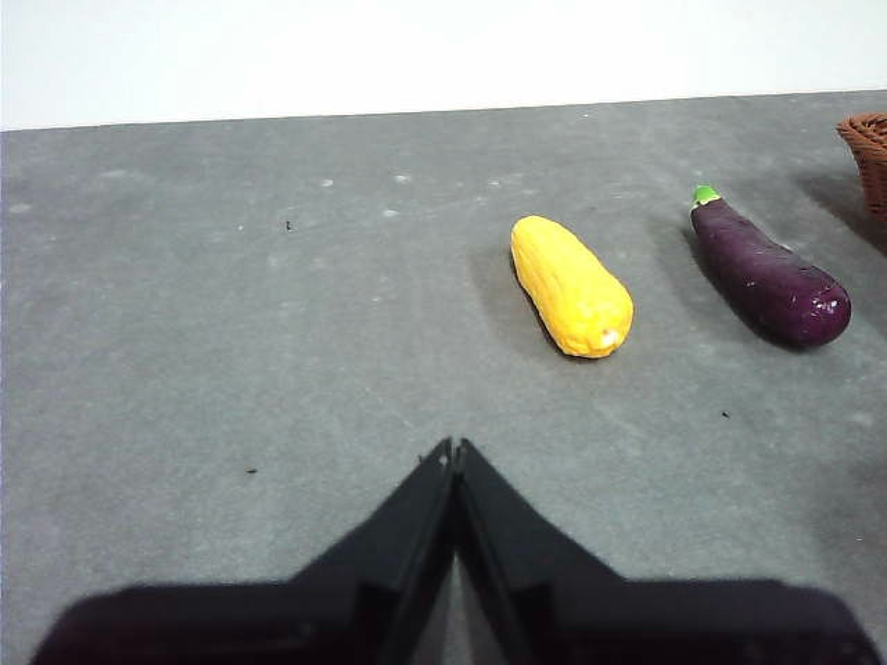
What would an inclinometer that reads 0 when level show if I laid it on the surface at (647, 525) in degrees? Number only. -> 0
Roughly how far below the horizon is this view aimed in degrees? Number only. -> 35
